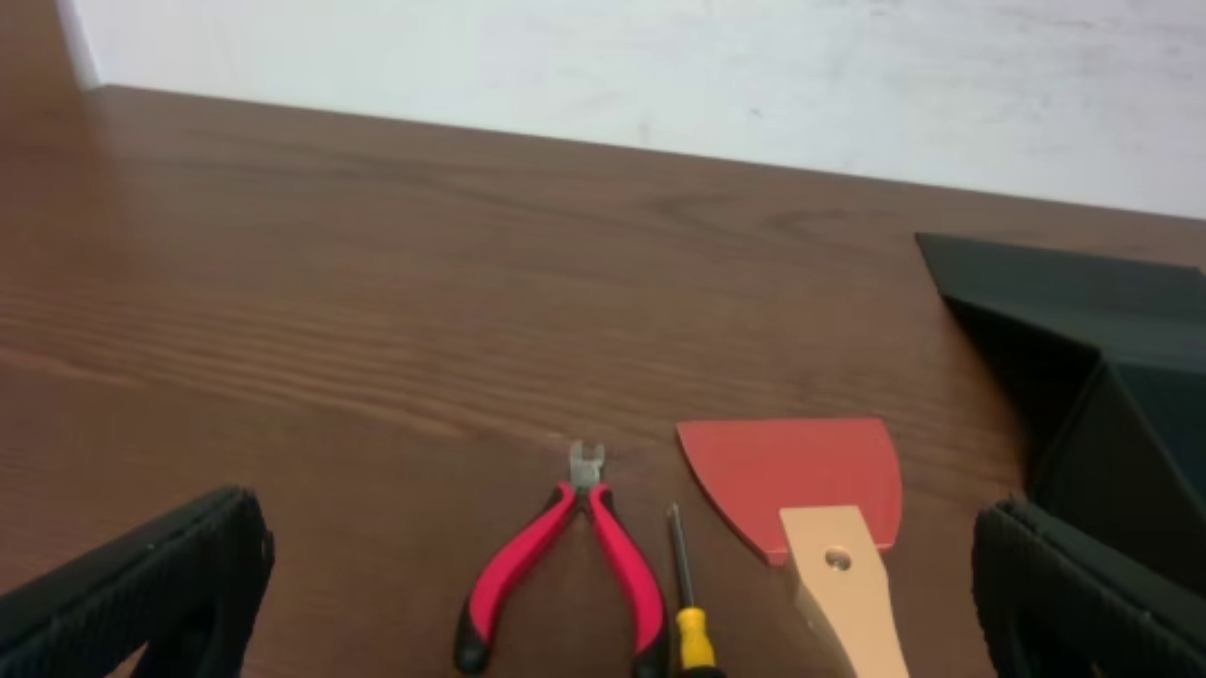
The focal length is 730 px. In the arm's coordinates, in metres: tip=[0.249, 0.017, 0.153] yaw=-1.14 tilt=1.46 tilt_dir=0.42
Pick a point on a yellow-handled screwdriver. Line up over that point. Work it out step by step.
Yellow-handled screwdriver: pixel (692, 614)
Where the gripper would land: below the picture
Offset right in the picture ≈ 0.036 m
Offset up in the picture ≈ 0.089 m
Picture right, in the arm's axes = (cos(yaw), sin(yaw)) = (cos(-1.14), sin(-1.14)) = (0.418, -0.909)
Picture up, in the arm's axes = (-sin(yaw), cos(yaw)) = (0.909, 0.418)
Move = offset right × picture right + offset up × picture up = 0.036 × (0.418, -0.909) + 0.089 × (0.909, 0.418) = (0.096, 0.004) m
New position = tip + move = (0.249, 0.017) + (0.096, 0.004) = (0.345, 0.021) m
Distance to move = √(0.096² + 0.004²) = 0.096 m
Lined up before moving (within 0.02 m)? 0.096 ≥ 0.02, so no
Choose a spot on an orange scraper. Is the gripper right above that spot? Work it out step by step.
Orange scraper: pixel (802, 479)
Where the gripper would land: below the picture
Offset right in the picture ≈ 0.087 m
Offset up in the picture ≈ 0.153 m
Picture right, in the arm's axes = (cos(yaw), sin(yaw)) = (cos(-1.14), sin(-1.14)) = (0.418, -0.909)
Picture up, in the arm's axes = (-sin(yaw), cos(yaw)) = (0.909, 0.418)
Move = offset right × picture right + offset up × picture up = 0.087 × (0.418, -0.909) + 0.153 × (0.909, 0.418) = (0.175, -0.015) m
New position = tip + move = (0.249, 0.017) + (0.175, -0.015) = (0.424, 0.002) m
Distance to move = √(0.175² + (-0.015)²) = 0.176 m
Lined up (within 0.02 m)? 0.176 ≥ 0.02, so no
